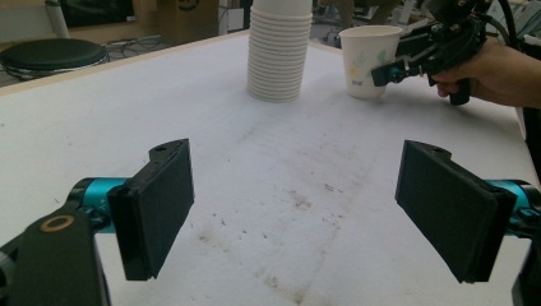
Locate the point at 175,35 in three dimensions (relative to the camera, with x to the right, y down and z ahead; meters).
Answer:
(-0.844, -1.047, 2.443)

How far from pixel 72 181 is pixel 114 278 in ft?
0.316

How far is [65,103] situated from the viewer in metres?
0.297

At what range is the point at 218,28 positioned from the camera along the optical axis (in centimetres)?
242.3

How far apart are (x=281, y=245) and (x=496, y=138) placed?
328 millimetres

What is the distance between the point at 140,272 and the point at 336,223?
0.155 m

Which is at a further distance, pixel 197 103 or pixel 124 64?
pixel 124 64

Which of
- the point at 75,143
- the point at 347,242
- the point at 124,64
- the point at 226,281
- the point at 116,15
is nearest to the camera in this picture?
the point at 226,281

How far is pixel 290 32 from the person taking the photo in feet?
0.999

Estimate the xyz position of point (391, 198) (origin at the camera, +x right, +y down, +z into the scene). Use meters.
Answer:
(0.100, 0.038, 0.229)

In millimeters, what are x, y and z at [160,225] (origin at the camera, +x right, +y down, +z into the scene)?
(-31, 20, 76)

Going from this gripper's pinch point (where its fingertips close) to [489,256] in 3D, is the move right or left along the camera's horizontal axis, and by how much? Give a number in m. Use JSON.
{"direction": "right", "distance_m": 0.045}

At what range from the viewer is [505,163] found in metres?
0.294

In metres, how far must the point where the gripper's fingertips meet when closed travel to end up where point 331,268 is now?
0.090

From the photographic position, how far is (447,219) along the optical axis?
79 millimetres

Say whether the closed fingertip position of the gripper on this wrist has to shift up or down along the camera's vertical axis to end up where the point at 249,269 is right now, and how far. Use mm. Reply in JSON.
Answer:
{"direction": "down", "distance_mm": 62}

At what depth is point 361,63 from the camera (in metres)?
0.360

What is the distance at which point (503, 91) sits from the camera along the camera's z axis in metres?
0.340

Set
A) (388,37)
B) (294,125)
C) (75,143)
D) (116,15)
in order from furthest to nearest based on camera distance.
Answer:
(116,15)
(388,37)
(294,125)
(75,143)

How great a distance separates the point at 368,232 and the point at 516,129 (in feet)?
1.073

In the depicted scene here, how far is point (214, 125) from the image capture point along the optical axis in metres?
0.292

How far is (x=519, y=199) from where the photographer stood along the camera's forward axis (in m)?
0.072

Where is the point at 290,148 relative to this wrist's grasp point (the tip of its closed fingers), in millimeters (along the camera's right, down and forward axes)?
(10, -12, 158)

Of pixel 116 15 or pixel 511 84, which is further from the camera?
pixel 116 15

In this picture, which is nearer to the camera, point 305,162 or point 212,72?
point 305,162

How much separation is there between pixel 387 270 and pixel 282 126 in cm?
17.7

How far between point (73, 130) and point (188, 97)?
0.411ft
